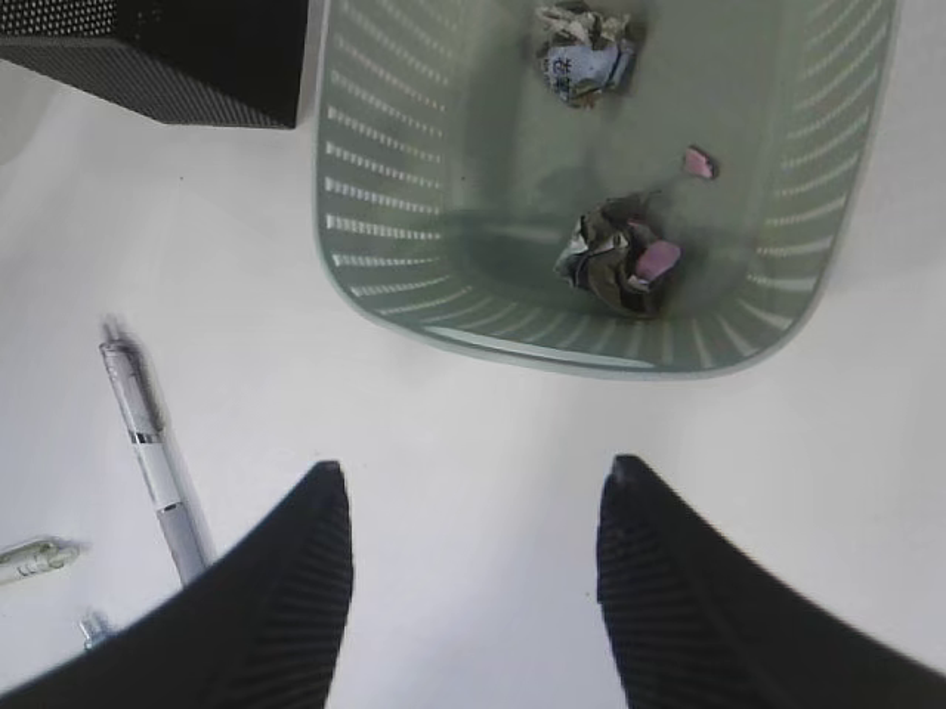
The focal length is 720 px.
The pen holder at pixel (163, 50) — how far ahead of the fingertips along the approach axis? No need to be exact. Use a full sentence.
To be level with the pen holder at pixel (163, 50), the gripper must still advance 6 inches.
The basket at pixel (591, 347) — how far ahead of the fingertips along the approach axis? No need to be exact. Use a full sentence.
To be level with the basket at pixel (591, 347), the gripper must still advance 4 inches.
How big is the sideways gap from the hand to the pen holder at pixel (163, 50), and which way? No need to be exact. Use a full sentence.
The arm's lateral step to align the jaws with the pen holder at pixel (163, 50) is 4 inches left.
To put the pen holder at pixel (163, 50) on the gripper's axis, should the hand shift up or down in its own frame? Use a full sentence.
To aim directly at the pen holder at pixel (163, 50), the end effector must shift, in its own frame, up.
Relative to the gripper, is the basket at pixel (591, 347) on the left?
No.
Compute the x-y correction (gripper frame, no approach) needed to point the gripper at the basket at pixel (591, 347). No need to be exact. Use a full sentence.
Aligning the claw with the basket at pixel (591, 347) in the gripper's frame takes 2 inches right and 1 inch down.
